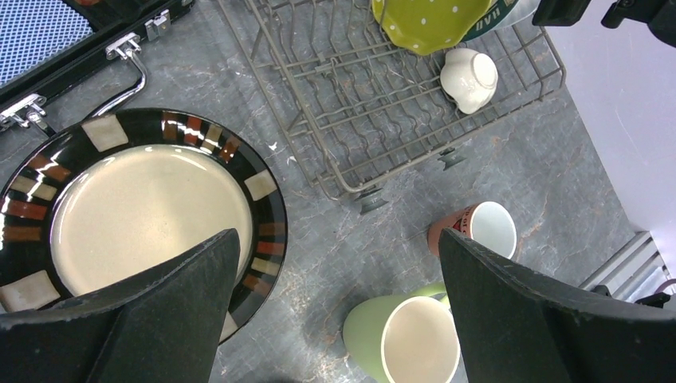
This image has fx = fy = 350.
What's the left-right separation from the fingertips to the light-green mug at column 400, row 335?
2.5 inches right, more or less.
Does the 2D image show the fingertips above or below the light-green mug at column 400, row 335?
The fingertips appear above the light-green mug at column 400, row 335 in the 2D image.
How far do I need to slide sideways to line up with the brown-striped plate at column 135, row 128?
Should be 7.3 inches left.
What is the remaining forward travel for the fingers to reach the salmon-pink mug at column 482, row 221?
5.7 inches ahead.
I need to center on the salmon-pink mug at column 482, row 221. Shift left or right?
Should be right.
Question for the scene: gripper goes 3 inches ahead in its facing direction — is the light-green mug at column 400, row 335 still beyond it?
No.
